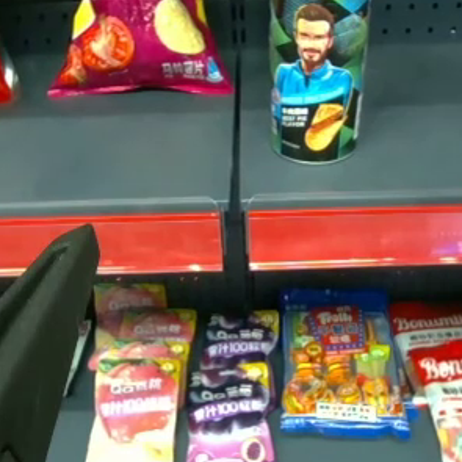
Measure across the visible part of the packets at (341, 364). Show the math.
Physical size: about 15.6 cm
Opposite edges: (284, 364), (398, 364)
Size in the image = 398 - 284 = 114 px
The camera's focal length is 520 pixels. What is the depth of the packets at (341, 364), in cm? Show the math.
Distance from the camera = focal length * physical size / size in the image = 520 * 15.6 / 114 = 71.2 cm
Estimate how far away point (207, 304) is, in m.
0.816
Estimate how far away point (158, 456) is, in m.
0.631
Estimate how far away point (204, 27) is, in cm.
45.4
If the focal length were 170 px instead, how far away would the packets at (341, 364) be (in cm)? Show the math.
Distance from the camera = focal length * physical size / size in the image = 170 * 15.6 / 114 = 23.3 cm
